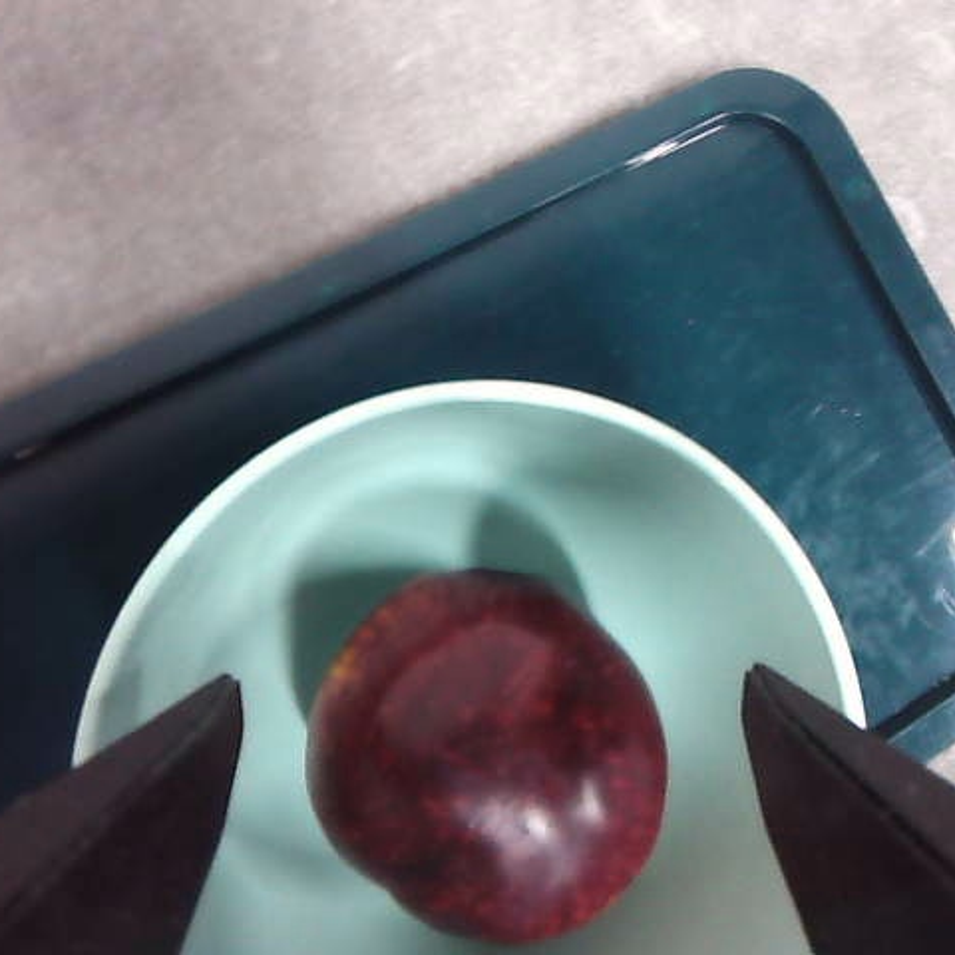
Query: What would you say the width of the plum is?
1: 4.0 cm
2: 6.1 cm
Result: 2
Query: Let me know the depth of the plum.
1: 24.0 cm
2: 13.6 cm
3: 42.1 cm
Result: 2
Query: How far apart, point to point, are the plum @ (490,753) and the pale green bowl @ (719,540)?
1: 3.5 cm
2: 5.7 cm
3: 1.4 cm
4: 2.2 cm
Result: 2
